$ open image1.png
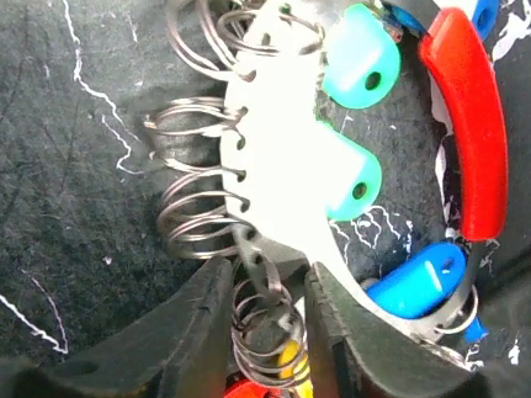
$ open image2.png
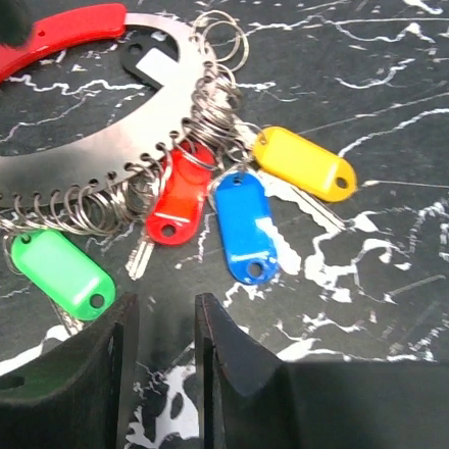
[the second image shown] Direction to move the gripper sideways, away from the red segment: right.
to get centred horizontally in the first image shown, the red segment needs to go left.
